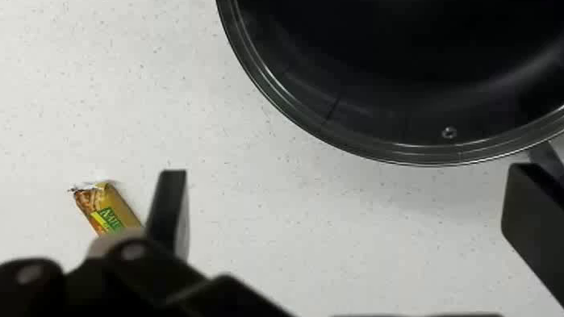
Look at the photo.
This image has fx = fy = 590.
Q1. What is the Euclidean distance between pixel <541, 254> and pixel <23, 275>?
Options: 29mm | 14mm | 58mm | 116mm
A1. 116mm

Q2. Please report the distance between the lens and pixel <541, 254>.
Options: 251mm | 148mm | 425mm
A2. 148mm

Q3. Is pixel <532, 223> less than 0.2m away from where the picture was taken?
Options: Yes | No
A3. Yes

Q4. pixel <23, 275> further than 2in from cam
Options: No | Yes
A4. Yes

